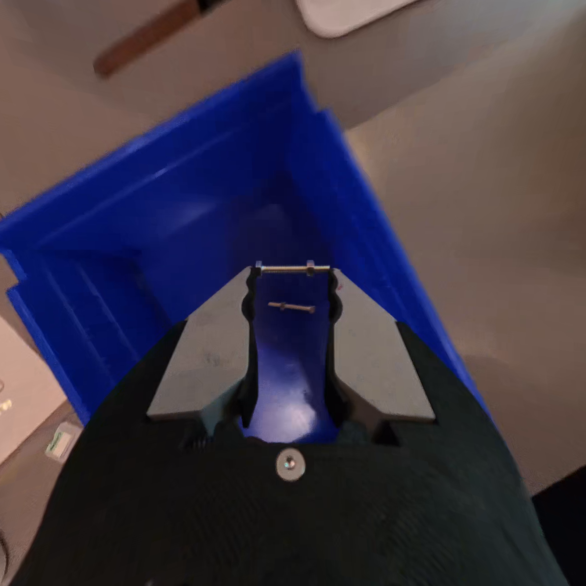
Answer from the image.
What distance is the spot at pixel (224, 380) from the camera at?
Around 71 millimetres.
Kindly provide the distance between the spot at pixel (542, 187) and the spot at pixel (36, 509).
605 millimetres
What's the distance between the spot at pixel (224, 380) and the spot at pixel (175, 129)?
Straight line: 146 millimetres.
I want to know how far the spot at pixel (542, 187) is from the camera.
It's roughly 242 millimetres from the lens.
Checking: how far is the spot at pixel (175, 129) from my camera right now?
It's 141 millimetres away.
I'd like to know the distance between the spot at pixel (322, 77) and the spot at pixel (192, 266).
Estimated: 222 millimetres.
Estimate depth: the spot at pixel (36, 509).
Approximately 253 millimetres.
